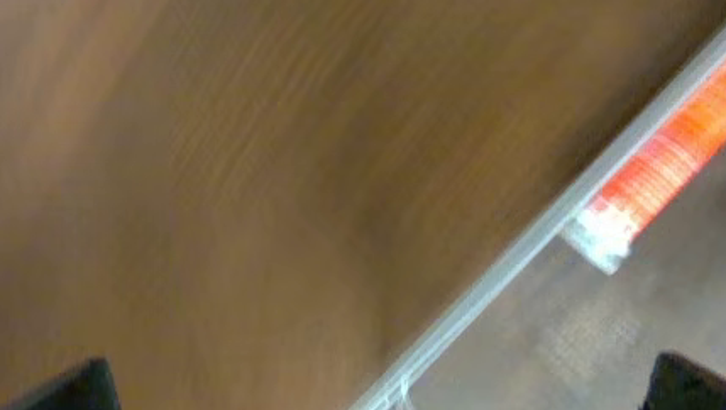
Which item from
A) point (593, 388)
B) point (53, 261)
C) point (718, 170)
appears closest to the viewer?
point (718, 170)

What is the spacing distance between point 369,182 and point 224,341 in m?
0.13

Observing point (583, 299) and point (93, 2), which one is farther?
point (93, 2)

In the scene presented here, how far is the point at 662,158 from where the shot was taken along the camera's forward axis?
23.9 cm

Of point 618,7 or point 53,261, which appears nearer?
point 618,7

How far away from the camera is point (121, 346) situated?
1.161 feet

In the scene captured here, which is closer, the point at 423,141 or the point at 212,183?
the point at 423,141

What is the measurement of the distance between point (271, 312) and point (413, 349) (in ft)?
0.28

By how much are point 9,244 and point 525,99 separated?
1.114 feet

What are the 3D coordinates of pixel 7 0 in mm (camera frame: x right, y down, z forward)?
(-226, -130, 355)

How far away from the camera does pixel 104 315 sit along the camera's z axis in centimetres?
35.5

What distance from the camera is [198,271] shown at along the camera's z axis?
33.3 cm

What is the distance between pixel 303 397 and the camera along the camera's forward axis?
0.32m

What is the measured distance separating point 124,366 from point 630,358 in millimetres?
297

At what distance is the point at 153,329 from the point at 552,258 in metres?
0.24

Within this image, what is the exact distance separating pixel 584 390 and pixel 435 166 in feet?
0.45

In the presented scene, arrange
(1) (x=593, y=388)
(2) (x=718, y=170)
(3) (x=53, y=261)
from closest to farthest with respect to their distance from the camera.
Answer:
(2) (x=718, y=170) → (1) (x=593, y=388) → (3) (x=53, y=261)

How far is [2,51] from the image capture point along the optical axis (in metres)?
0.36

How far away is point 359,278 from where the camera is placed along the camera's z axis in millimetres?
305

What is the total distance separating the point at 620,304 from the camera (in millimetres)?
268

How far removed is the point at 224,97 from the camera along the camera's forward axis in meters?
0.32

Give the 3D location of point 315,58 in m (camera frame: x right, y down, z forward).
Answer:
(-0.026, -0.080, 0.301)

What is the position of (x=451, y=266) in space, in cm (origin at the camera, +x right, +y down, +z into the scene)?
(4.7, 3.3, 29.0)
